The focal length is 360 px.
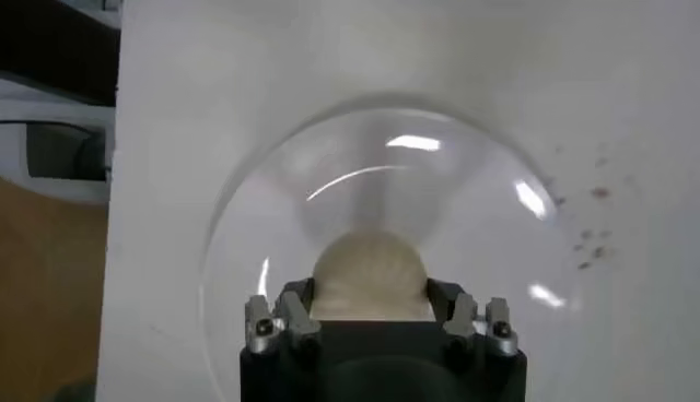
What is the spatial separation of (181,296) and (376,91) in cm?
25.6

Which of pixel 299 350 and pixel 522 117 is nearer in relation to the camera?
pixel 299 350

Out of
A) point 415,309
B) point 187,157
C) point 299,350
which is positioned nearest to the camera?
point 299,350

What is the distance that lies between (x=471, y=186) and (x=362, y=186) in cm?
9.9

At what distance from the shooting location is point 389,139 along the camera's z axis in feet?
1.040

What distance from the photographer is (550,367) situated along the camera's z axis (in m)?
0.337

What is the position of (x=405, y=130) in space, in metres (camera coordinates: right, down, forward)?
(0.045, -0.063, 0.315)

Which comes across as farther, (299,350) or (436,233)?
(436,233)

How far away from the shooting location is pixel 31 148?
782mm

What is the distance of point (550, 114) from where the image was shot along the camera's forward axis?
343 millimetres

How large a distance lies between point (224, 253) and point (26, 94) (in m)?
0.819

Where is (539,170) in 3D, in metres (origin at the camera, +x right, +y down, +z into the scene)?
(0.178, -0.030, 0.342)

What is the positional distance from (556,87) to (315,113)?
0.233m

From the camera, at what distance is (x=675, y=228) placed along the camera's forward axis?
349 millimetres

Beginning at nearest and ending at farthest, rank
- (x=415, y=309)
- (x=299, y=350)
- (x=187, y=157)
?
(x=299, y=350) < (x=415, y=309) < (x=187, y=157)

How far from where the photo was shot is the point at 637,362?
1.129 ft

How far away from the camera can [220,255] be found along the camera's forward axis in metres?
0.309

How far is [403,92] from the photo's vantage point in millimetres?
333

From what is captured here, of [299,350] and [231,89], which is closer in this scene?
[299,350]

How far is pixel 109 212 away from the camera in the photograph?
315mm

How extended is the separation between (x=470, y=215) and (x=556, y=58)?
0.177 m

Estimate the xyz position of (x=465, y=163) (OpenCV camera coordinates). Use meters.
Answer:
(0.100, -0.035, 0.321)

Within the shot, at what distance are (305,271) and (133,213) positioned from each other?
0.528 ft
